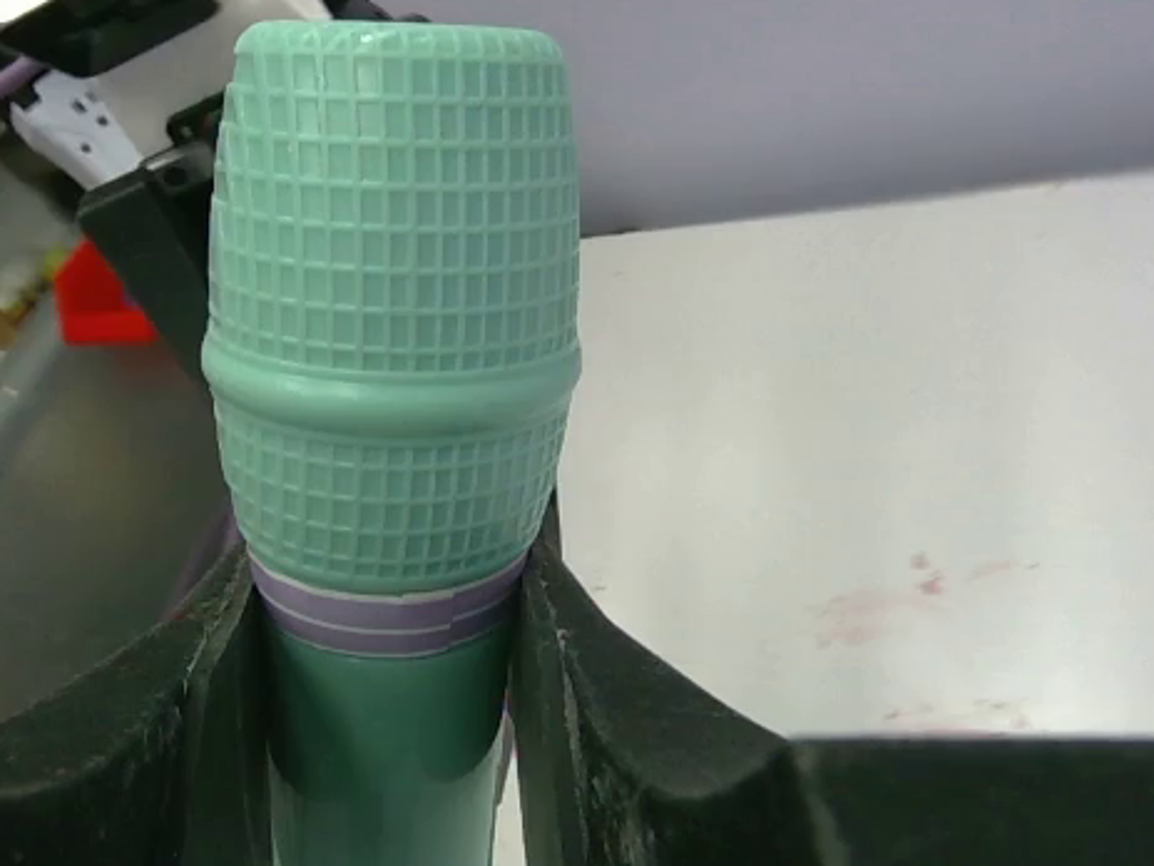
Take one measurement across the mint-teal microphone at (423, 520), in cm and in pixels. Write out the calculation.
True span ≈ 3.6 cm
Opposite edges: (240, 520), (540, 520)
Apparent span = 540 - 240 = 300 px
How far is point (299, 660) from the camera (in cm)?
11.7
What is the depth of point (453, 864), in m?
0.13
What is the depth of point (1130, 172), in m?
0.61
